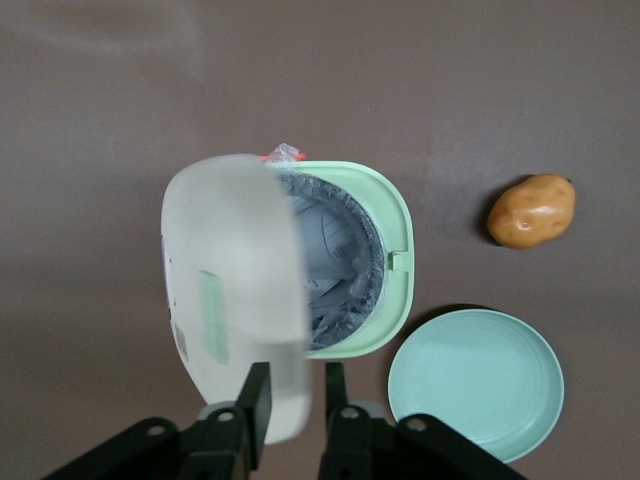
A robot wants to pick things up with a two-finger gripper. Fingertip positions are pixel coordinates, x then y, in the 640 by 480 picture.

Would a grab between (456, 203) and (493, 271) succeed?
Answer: No

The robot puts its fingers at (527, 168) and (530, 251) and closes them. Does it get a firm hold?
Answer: Yes

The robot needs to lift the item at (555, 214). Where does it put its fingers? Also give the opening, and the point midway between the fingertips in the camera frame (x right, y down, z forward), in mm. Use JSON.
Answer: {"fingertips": [[510, 177], [545, 247]], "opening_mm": 86, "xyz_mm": [220, -30, 414]}

